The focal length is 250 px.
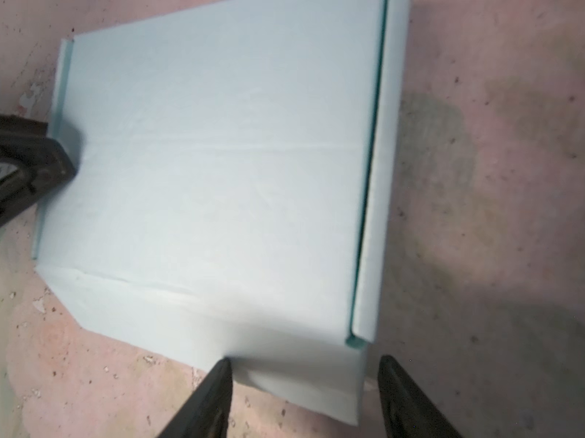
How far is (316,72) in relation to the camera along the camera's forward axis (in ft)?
0.25

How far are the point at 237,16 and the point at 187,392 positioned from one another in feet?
0.53

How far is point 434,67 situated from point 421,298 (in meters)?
0.09

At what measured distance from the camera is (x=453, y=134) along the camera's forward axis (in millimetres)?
98

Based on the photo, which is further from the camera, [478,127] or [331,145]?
[478,127]

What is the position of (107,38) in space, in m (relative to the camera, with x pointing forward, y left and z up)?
(0.114, 0.079, 0.073)

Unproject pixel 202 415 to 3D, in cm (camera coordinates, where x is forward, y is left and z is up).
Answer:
(6.6, 2.4, -5.0)

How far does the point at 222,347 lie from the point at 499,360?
0.10m

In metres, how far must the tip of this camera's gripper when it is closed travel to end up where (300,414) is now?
0.03

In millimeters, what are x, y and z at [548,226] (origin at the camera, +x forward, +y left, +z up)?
(84, -91, -3)

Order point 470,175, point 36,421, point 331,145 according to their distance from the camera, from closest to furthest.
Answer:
point 331,145, point 470,175, point 36,421

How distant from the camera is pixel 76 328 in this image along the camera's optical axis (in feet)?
0.55

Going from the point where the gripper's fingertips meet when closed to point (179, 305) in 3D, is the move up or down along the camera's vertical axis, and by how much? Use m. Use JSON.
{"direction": "up", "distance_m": 0.026}

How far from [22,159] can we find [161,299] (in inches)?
3.05

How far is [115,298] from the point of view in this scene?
102 millimetres

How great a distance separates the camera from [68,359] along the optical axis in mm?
166

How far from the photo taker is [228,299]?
7.9cm

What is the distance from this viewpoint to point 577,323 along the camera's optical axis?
0.08 m

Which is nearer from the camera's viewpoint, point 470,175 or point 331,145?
point 331,145

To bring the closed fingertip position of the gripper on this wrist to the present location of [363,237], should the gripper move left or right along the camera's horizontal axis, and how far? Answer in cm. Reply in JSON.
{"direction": "right", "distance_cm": 1.7}

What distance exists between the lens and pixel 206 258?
3.25 inches

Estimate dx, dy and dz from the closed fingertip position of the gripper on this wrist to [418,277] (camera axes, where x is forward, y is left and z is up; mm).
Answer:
(5, -48, 32)

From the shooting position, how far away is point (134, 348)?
0.15 m

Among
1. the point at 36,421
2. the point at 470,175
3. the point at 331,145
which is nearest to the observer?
the point at 331,145

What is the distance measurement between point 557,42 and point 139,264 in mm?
171

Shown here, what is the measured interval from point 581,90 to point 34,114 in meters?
0.33
